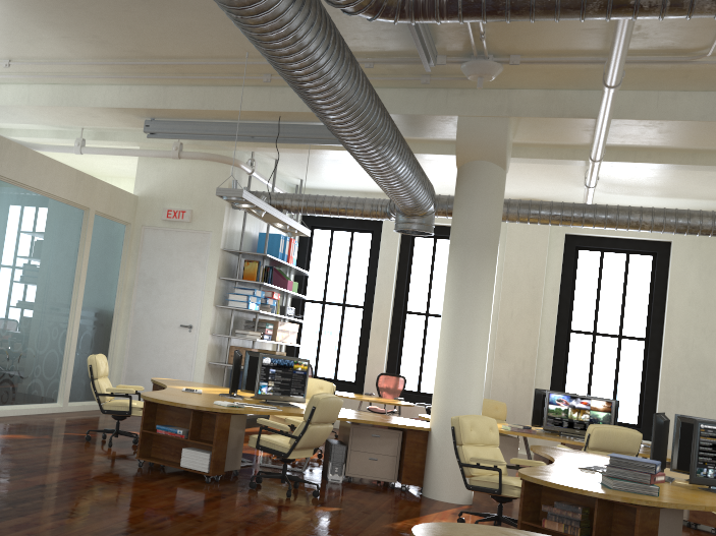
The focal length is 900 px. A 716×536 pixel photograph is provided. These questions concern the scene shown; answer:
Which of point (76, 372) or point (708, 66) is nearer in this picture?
point (708, 66)

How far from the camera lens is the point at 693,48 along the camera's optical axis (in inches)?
344

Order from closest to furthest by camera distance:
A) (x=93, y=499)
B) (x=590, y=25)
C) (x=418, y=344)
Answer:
(x=93, y=499) → (x=590, y=25) → (x=418, y=344)

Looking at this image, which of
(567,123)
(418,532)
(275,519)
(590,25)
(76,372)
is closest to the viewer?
(418,532)

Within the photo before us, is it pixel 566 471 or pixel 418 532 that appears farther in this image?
pixel 566 471

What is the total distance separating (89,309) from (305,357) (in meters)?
10.4

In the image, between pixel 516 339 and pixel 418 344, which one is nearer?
pixel 516 339

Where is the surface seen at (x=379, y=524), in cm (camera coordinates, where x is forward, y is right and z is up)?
(818, 16, -223)

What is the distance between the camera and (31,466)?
26.0ft

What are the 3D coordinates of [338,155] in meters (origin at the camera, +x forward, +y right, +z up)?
(13.65, -0.29, 1.67)

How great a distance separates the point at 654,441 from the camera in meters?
8.21

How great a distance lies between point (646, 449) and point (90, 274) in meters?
7.77

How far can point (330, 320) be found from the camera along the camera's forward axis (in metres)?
23.4

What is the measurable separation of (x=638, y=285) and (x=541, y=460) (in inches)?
602

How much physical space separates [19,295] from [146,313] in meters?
3.13

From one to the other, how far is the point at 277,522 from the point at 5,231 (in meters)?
5.64

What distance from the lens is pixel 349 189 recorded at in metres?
17.4

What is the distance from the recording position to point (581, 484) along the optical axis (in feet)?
23.1

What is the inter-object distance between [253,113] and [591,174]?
169 inches

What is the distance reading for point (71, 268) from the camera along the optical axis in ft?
41.4

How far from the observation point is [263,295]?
14.7m

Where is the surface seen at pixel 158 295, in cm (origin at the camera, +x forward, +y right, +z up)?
(1422, -314, -45)

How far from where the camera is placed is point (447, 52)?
30.1 feet
